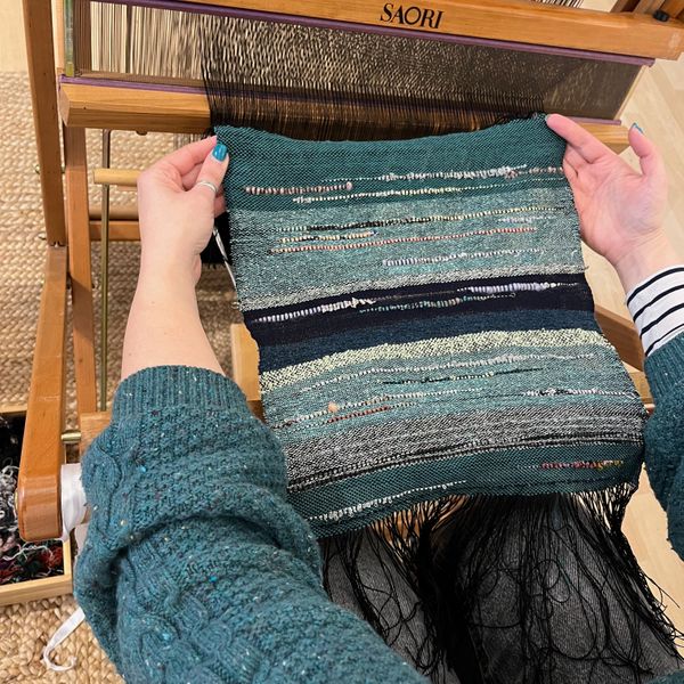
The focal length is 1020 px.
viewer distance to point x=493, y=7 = 116.3 centimetres.
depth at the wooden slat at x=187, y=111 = 117.9 centimetres.
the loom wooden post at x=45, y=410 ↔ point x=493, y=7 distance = 68.1 centimetres.
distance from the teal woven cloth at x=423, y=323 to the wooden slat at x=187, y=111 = 36.9 centimetres.
